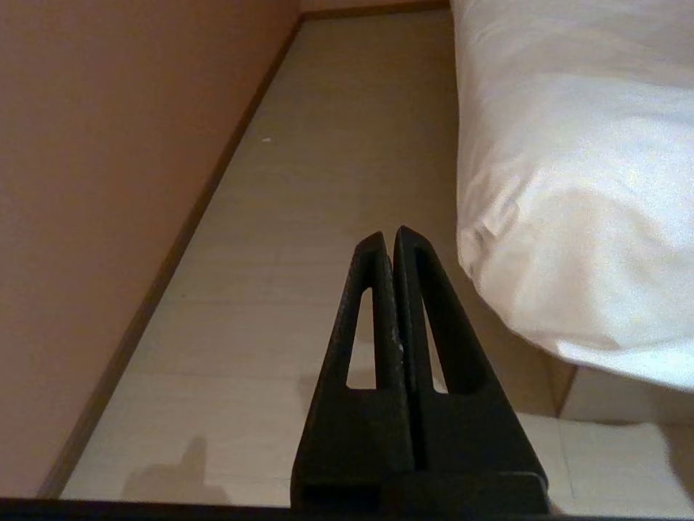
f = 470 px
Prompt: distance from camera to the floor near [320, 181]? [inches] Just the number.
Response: 52.5

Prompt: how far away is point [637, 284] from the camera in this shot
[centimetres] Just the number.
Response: 47.3

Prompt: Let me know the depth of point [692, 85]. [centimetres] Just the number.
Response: 45.7

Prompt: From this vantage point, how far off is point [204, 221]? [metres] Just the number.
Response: 1.285

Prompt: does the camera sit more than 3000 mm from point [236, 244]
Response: nope

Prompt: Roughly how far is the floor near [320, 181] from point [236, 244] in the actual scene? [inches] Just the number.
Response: 12.0

